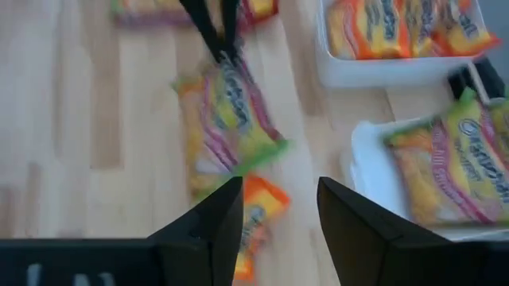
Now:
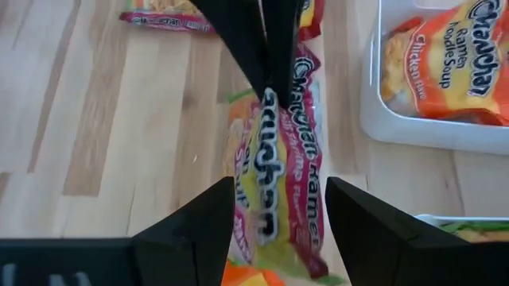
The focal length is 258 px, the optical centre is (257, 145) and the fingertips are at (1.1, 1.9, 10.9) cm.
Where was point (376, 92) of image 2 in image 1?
[326, 50]
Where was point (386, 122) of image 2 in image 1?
[335, 70]
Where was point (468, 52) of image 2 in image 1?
[379, 13]
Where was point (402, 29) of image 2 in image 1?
[336, 2]
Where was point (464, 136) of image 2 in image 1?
[390, 71]
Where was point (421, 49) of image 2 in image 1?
[351, 15]
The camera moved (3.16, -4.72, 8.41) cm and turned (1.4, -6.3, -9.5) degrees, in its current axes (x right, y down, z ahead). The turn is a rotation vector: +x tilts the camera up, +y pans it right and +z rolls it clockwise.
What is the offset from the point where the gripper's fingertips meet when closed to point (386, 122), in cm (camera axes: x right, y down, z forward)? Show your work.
In image 1: (335, 70)
Lens distortion: small
Corrected for the turn = (335, 70) rotated by (-1.4, 6.3, 9.5) degrees = (378, 90)
Shift in y = 90 - 122 = -32 px
Pixels from centre = 90 - 145 = -55 px
Depth = (focal length * move down - pixels from centre * move ahead) / shift = (258 * (-4.72) - (-55) * 8.41) / (-32) = (-1217.76 - (-462.55)) / (-32) = -755.21 / (-32) = 23.6 cm
Right of the camera = (x - centre x) * depth / focal length = (386 - 257) * 23.6 / 258 = 11.8 cm
Down from the camera = (y - centre y) * depth / focal length = (122 - 145) * 23.6 / 258 = -2.1 cm
From the fingertips = (right, down, depth) - fingertips = (11.8, -2.1, 23.6) - (1.1, 1.9, 10.9) = (10.7, -4.0, 12.7) cm
Between the fingers? no
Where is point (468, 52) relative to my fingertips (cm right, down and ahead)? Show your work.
In image 1: (379, 13)
Lens distortion: small
Corrected for the turn = (379, 13) rotated by (-1.4, 6.3, 9.5) degrees = (435, 38)
Shift in x = 435 - 468 = -33 px
Pixels from centre = 435 - 257 = 178 px
Depth = (focal length * move right - pixels from centre * move ahead) / shift = (258 * 3.16 - 178 * 8.41) / (-33) = (815.28 - 1496.98) / (-33) = -681.7 / (-33) = 20.7 cm
Right of the camera: about 17.2 cm
Down from the camera: about -7.7 cm
From the fingertips = (right, down, depth) - fingertips = (17.2, -7.7, 20.7) - (1.1, 1.9, 10.9) = (16.1, -9.6, 9.8) cm
Between the fingers? no
